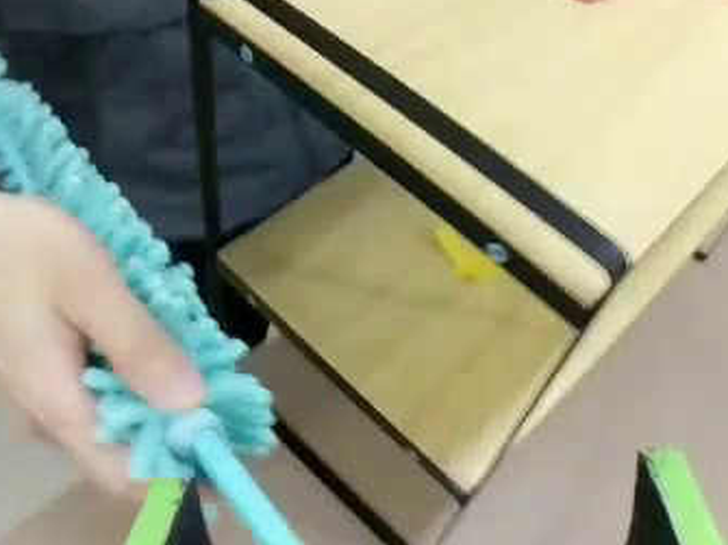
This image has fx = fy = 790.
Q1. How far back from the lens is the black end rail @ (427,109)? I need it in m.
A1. 0.277 m

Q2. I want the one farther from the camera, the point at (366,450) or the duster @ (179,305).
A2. The point at (366,450)

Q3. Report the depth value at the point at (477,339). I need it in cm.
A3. 43.6 cm

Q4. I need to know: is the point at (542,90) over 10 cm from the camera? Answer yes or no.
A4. Yes

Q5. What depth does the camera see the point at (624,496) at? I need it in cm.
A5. 55.8 cm

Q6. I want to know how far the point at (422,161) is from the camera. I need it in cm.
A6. 26.6 cm

